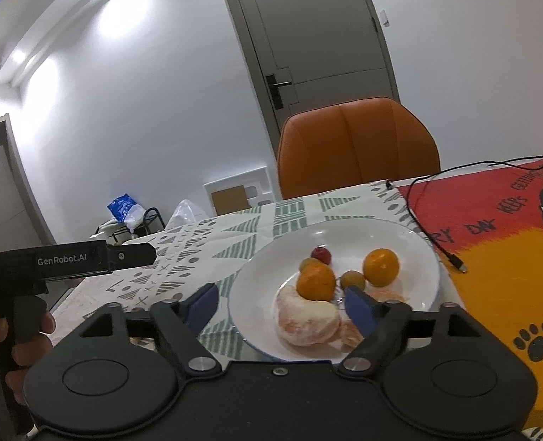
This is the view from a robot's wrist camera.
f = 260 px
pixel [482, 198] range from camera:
0.32 metres
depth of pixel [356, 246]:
0.29 metres
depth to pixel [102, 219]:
2.02 metres
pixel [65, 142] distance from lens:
1.74 metres
